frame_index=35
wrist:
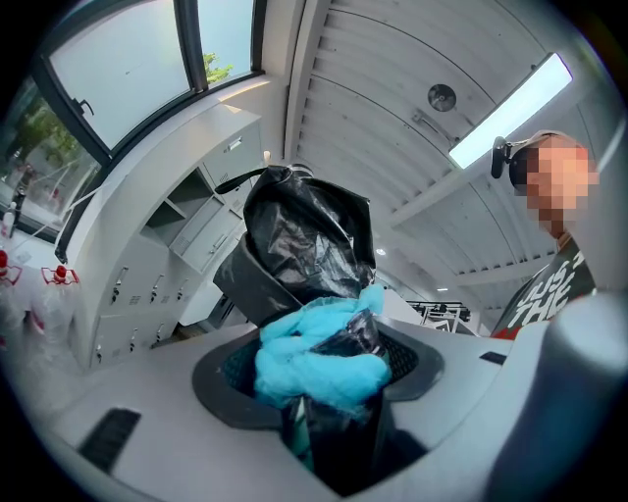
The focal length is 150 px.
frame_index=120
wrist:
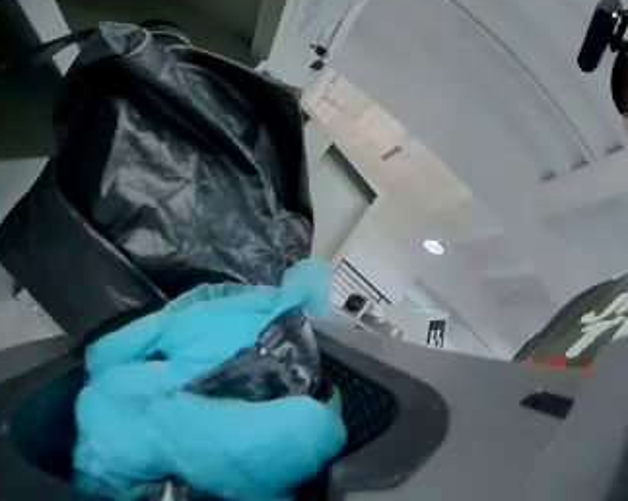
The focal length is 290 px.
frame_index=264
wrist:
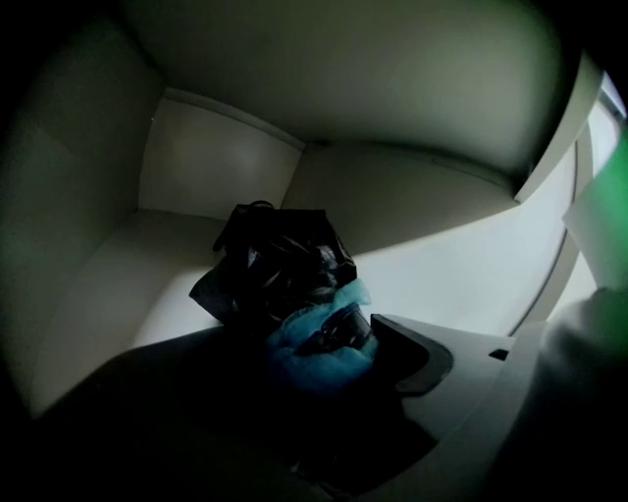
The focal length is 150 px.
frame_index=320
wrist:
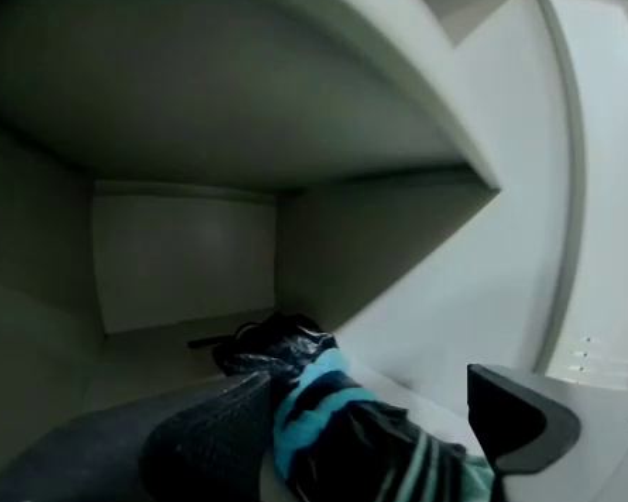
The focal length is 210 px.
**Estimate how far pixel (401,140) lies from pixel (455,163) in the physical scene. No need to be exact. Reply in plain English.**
Looks like 5 centimetres.

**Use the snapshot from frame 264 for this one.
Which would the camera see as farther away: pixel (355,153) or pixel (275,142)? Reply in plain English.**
Pixel (275,142) is farther.

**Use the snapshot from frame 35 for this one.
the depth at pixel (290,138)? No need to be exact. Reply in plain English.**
About 172 centimetres from the camera.

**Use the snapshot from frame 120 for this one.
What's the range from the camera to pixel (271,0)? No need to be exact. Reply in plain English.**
About 24 centimetres.

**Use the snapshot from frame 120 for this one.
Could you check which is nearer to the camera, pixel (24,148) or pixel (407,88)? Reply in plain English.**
Pixel (24,148) is in front.

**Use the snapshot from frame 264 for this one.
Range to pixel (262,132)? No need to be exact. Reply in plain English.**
Estimated at 22 centimetres.

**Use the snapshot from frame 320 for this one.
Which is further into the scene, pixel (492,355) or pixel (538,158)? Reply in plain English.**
Pixel (492,355) is further.

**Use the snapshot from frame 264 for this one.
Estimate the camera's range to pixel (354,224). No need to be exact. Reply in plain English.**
Close to 17 centimetres.

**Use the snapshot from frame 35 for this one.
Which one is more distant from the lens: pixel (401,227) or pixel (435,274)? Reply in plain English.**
Pixel (435,274), it's more distant.

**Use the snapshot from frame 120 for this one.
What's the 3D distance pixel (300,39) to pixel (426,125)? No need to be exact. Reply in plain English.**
Approximately 194 centimetres.

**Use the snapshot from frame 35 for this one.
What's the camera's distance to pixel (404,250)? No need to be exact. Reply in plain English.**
Approximately 251 centimetres.

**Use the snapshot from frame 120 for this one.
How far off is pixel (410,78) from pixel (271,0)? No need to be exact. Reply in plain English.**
About 191 centimetres apart.

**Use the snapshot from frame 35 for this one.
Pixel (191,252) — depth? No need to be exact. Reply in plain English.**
Looks like 71 centimetres.

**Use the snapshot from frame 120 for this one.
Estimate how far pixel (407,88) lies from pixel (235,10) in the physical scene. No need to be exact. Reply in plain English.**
Roughly 194 centimetres.

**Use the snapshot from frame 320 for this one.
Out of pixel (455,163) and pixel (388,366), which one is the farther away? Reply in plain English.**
The more distant is pixel (388,366).

